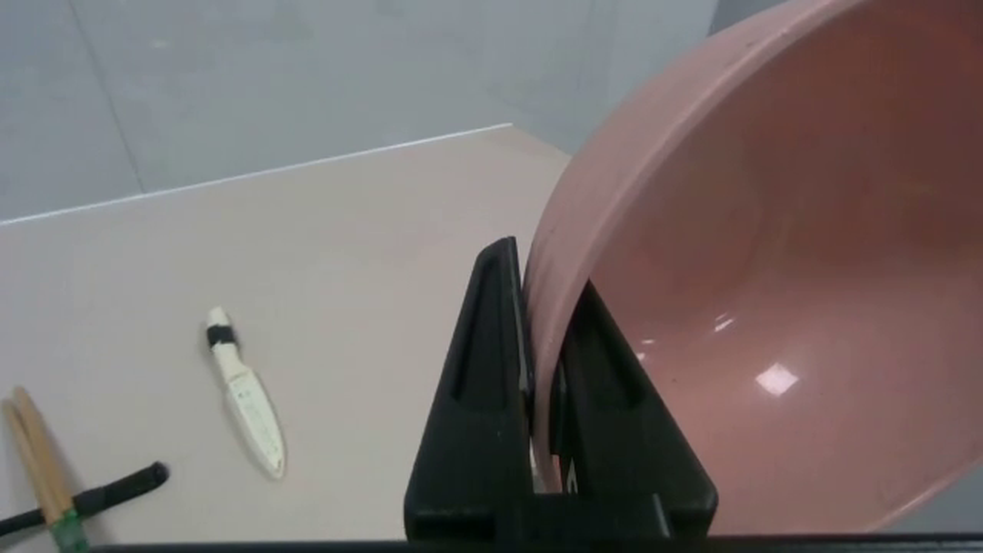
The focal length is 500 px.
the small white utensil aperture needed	1.1 in
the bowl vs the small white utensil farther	The small white utensil
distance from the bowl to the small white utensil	15.4 in
